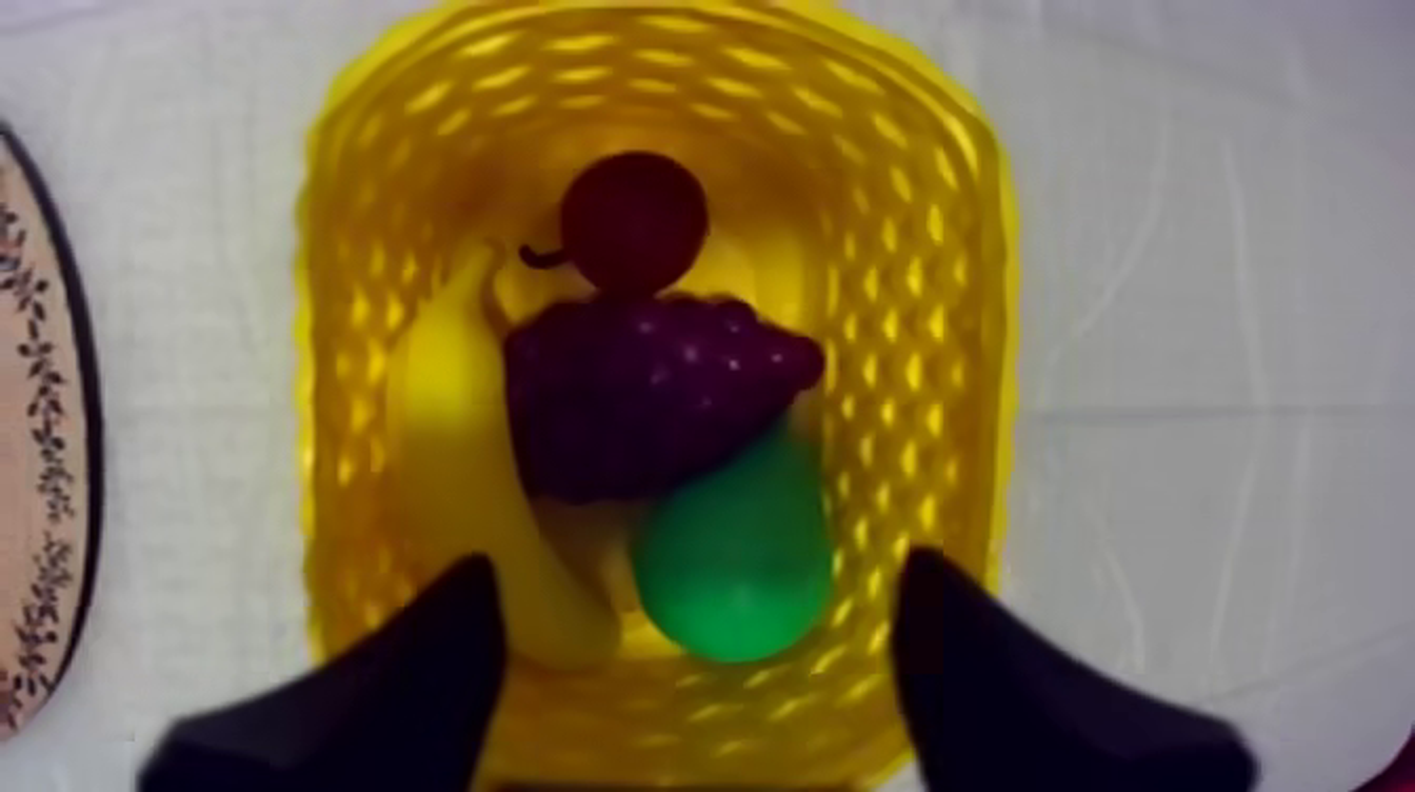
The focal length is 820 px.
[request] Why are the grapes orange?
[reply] The grapes aren't orange; they are purple.
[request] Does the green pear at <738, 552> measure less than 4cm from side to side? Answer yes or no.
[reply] No.
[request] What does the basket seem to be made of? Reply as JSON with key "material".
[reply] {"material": "plastic"}
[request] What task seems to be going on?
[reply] The gripper seems to be putting toy fruit into a basket or taking it out.
